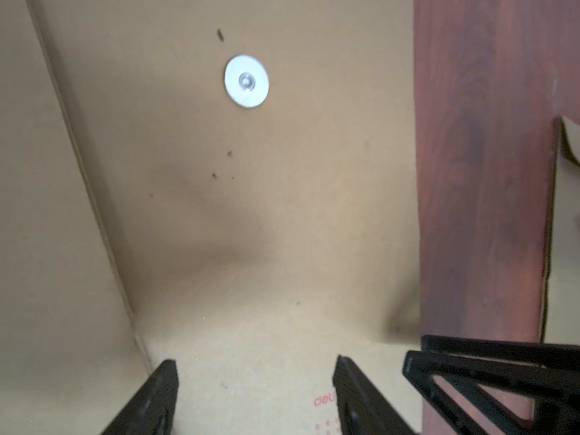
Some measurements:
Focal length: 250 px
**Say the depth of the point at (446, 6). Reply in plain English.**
Along the camera's viewing axis, the point at (446, 6) is 208 mm out.

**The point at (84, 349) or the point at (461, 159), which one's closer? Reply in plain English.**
In the depth comparison of the point at (461, 159) and the point at (84, 349), the closer one is the point at (84, 349).

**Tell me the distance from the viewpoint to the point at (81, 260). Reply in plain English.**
Judging by eye, the point at (81, 260) is 98 mm from the camera.

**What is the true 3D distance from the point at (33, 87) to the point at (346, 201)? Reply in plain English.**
A straight line from the point at (33, 87) to the point at (346, 201) would be 161 mm long.

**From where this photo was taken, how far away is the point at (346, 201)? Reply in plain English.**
In camera coordinates, the point at (346, 201) has a depth of 164 mm.

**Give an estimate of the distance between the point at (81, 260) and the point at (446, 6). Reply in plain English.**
The estimated distance from the point at (446, 6) to the point at (81, 260) is 282 mm.

